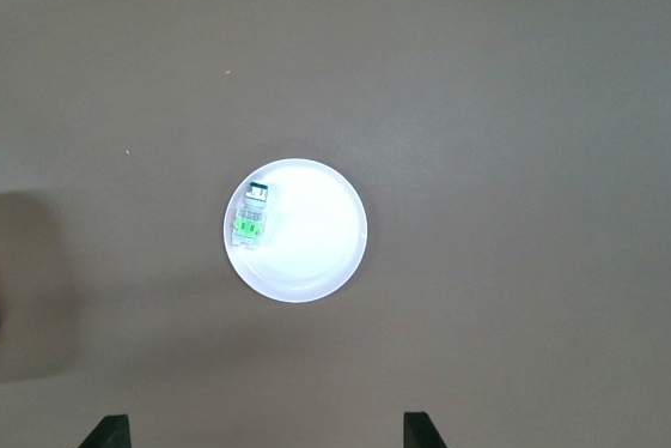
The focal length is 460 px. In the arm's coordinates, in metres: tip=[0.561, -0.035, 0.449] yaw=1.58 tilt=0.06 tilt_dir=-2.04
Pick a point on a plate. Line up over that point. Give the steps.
Plate: at (304, 252)
Going straight down, the gripper lands at: (303, 267)
Gap right in the image: about 0.001 m
Gap up in the image: about 0.021 m
Image right, in the arm's axes = (cos(yaw), sin(yaw)) = (cos(1.58), sin(1.58)) = (-0.009, 1.000)
Image up, in the arm's axes = (-sin(yaw), cos(yaw)) = (-1.000, -0.009)
Move = gap right * image right + gap up * image up = 0.001 * (-0.009, 1.000) + 0.021 * (-1.000, -0.009) = (-0.021, 0.001) m
Goal = tip + move = (0.561, -0.035) + (-0.021, 0.001) = (0.540, -0.034) m
Distance to move = sqrt((-0.021)^2 + 0.001^2) = 0.021 m
Lined up already (within 0.02 m)? 0.021 >= 0.02, so no
